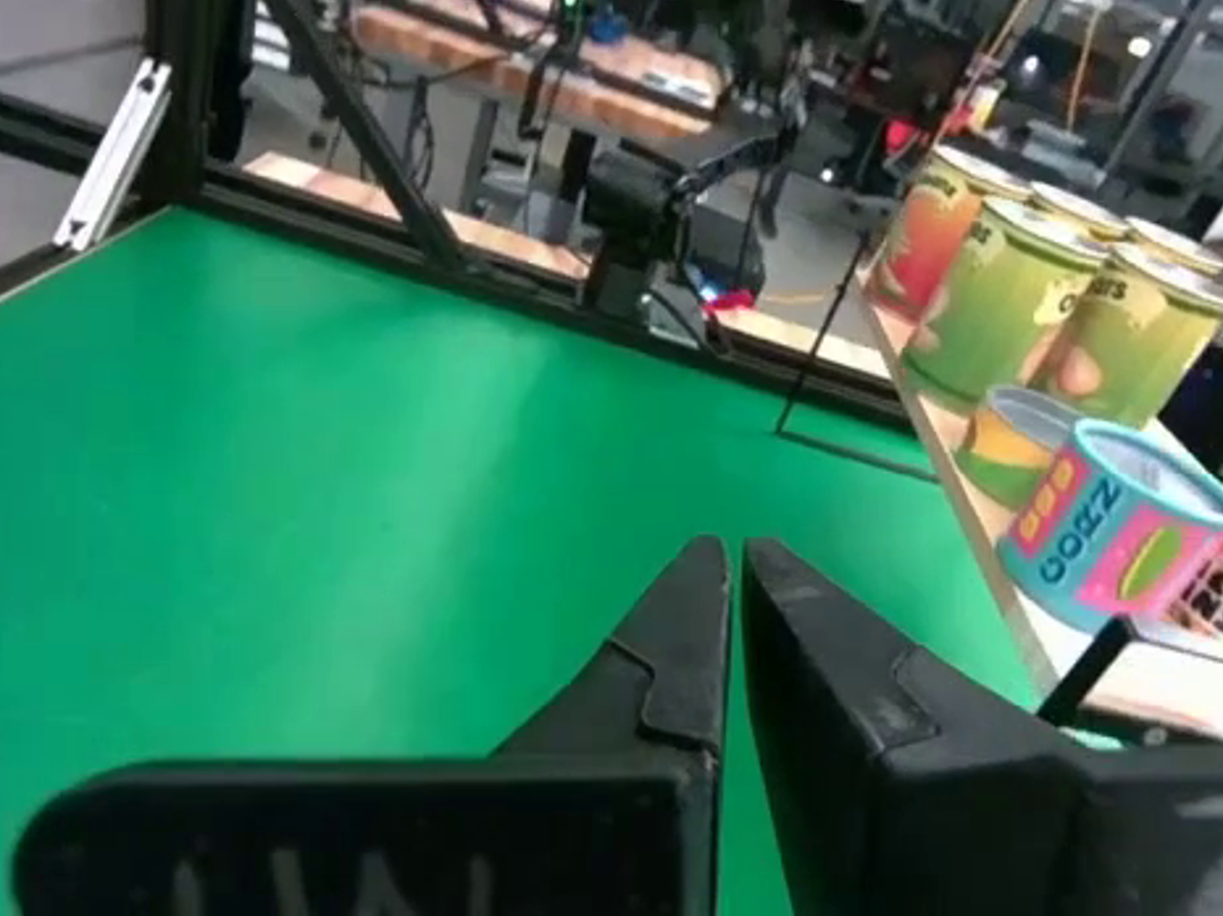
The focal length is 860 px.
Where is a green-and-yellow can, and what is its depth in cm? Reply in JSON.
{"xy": [1019, 280], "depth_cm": 39.9}
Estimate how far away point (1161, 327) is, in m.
0.416
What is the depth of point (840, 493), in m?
0.642
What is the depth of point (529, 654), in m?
0.411
